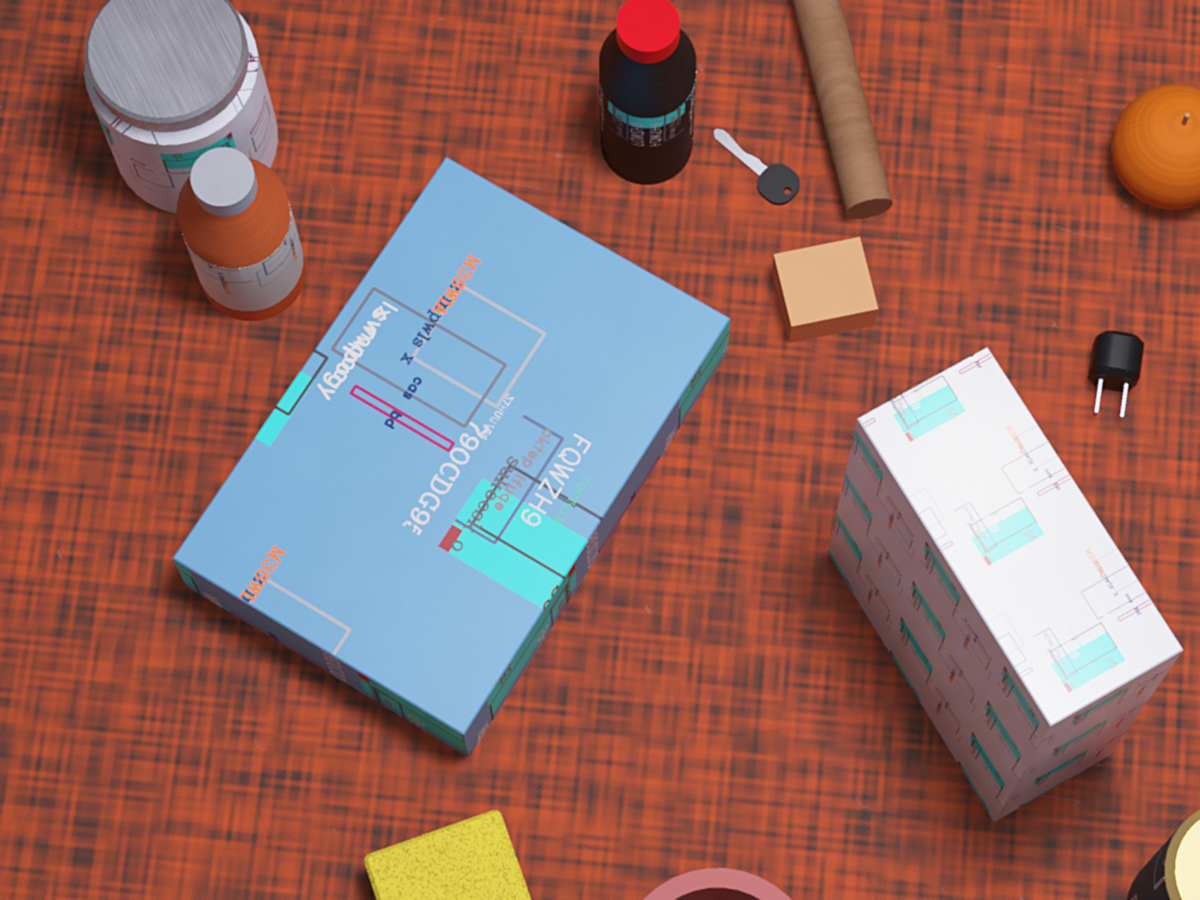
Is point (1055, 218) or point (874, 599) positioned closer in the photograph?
point (874, 599)

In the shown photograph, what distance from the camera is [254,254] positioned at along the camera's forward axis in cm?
146.7

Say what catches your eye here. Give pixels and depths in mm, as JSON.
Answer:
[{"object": "box", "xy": [995, 585], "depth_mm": 1284}]

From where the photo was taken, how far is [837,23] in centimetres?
156.9

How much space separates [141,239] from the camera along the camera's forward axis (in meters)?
1.561

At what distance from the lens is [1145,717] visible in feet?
4.854

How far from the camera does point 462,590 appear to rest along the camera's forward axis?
1449mm

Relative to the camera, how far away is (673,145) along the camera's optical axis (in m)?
1.529

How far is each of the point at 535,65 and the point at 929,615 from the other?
1.297 ft

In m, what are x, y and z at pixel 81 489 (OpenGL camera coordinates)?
(-0.258, -0.020, -1.521)

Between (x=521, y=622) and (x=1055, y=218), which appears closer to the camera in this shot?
(x=521, y=622)

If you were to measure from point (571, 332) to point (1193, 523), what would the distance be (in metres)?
0.322

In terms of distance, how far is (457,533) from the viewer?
4.783 feet

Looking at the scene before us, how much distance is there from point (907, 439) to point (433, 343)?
0.284 meters

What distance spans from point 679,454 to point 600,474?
70 millimetres

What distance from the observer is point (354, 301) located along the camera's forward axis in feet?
4.904

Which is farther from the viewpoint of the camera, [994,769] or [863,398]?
[863,398]

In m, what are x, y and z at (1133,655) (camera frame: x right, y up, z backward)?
(0.222, -0.086, -1.274)
